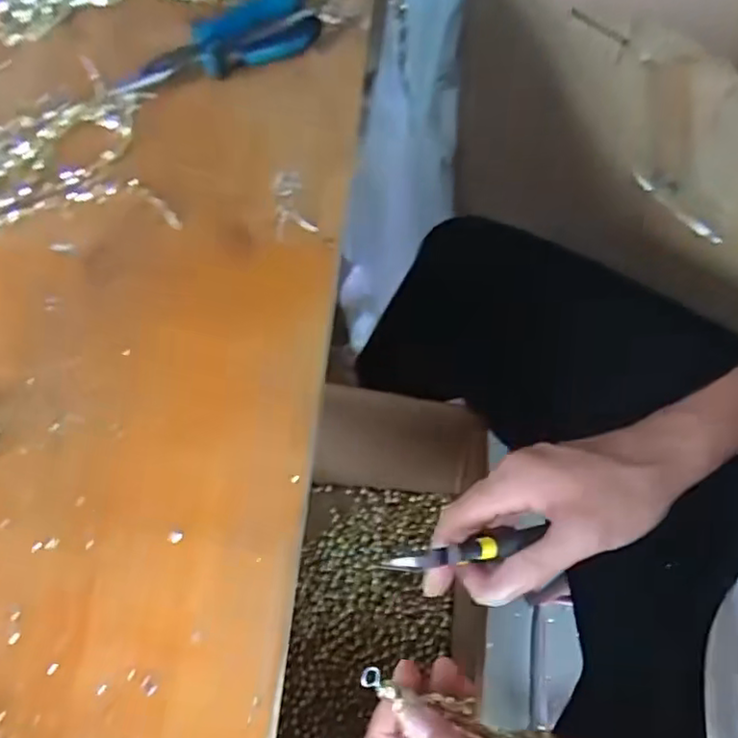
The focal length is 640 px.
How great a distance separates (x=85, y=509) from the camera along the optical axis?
1.148ft

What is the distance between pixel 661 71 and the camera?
55.6cm

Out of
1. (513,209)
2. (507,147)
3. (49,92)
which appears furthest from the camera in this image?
(513,209)

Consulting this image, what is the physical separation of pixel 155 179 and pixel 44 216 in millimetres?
78

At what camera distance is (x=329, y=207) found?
0.444 meters

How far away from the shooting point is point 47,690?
30.1cm

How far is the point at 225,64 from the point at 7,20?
6.75 inches

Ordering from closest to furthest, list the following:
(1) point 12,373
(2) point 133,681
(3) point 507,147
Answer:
1. (2) point 133,681
2. (1) point 12,373
3. (3) point 507,147

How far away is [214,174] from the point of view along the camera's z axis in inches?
18.37

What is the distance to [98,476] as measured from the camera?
0.358m

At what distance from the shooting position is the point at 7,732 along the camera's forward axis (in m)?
0.290

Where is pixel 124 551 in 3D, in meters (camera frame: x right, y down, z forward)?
(-0.136, 0.103, 0.338)

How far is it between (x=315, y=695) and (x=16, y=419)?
602 mm

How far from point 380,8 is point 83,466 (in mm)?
427

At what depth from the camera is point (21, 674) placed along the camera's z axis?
0.306m

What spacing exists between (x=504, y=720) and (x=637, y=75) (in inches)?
28.98

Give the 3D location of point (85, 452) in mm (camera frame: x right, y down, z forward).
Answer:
(-165, 51, 365)

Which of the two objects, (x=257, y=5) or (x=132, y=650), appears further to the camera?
(x=257, y=5)

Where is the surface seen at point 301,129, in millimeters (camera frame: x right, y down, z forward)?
(-47, -155, 473)

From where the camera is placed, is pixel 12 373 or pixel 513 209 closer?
pixel 12 373

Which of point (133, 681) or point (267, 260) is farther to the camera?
point (267, 260)

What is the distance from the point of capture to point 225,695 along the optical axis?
11.58 inches

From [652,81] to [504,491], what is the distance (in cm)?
40.9
